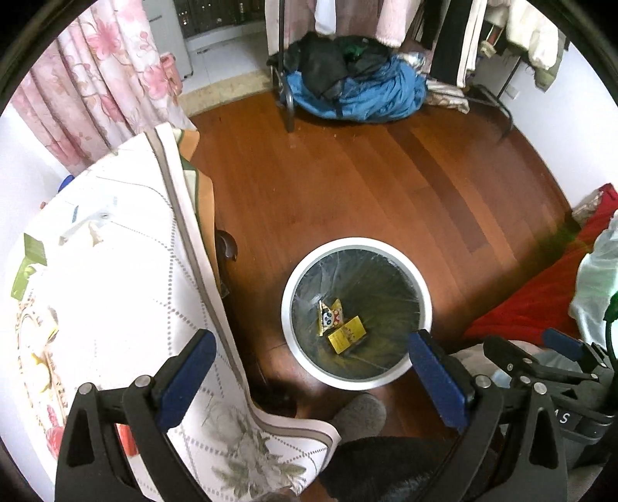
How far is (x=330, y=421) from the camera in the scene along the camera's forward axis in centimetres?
48.8

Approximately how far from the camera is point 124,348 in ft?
0.559

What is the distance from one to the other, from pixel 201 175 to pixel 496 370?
577 mm

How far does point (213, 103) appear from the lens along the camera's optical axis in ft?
2.968

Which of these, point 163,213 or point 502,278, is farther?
point 502,278

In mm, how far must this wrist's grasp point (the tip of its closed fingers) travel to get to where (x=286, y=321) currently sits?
223

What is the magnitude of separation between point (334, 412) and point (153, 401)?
0.603 metres

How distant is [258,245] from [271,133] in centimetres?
47.9

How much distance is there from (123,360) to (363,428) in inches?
20.17

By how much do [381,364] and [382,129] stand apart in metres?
0.889

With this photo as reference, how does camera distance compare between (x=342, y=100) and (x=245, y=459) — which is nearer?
(x=245, y=459)

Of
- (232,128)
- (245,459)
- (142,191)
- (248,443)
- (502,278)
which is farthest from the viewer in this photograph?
(232,128)

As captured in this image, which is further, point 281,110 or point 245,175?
point 281,110

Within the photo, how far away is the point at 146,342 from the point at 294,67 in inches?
40.15

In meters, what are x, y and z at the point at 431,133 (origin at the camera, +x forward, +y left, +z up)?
(0.867, -0.548, 0.586)

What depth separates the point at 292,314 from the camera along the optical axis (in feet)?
1.176

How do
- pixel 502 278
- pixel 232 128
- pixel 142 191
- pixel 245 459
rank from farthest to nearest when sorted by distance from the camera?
pixel 232 128 > pixel 502 278 > pixel 142 191 > pixel 245 459

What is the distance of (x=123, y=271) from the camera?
19.5cm

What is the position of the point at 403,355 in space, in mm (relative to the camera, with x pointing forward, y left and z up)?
(352, -153, -157)

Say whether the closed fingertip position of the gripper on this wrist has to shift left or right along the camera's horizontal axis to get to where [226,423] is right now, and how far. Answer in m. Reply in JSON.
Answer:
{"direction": "left", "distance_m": 0.078}

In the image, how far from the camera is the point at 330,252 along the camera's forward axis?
1.279 feet

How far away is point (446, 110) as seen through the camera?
0.953m

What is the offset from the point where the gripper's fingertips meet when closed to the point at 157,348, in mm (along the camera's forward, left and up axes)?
(43, 142, -45)

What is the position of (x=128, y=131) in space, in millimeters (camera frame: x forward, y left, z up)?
(622, 725, 517)

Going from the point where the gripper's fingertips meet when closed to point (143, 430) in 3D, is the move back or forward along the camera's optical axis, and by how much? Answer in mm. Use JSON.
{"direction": "back", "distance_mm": 89}

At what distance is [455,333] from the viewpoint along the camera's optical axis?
605 mm

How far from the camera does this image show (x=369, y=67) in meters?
0.603
